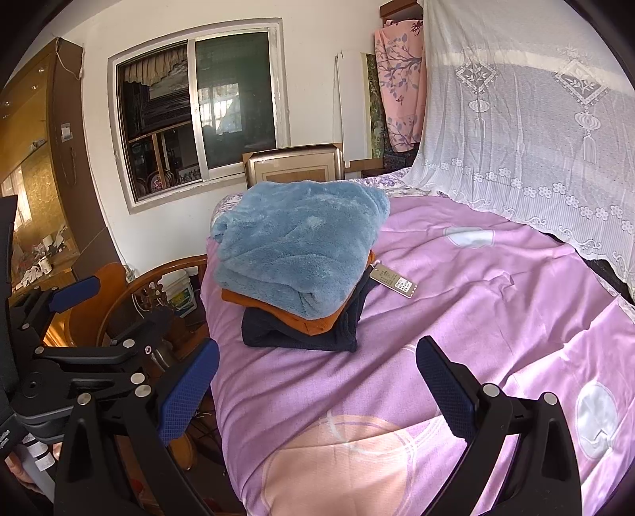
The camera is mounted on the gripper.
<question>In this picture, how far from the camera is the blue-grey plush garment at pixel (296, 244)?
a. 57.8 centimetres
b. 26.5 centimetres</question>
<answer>b</answer>
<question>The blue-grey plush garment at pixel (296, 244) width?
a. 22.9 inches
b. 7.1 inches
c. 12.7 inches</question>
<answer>b</answer>
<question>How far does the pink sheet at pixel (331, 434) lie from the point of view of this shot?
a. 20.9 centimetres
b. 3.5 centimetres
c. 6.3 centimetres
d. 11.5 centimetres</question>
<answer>a</answer>
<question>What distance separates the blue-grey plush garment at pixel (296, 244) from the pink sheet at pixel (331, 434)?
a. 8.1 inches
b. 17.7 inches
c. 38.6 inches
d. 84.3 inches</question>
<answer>a</answer>
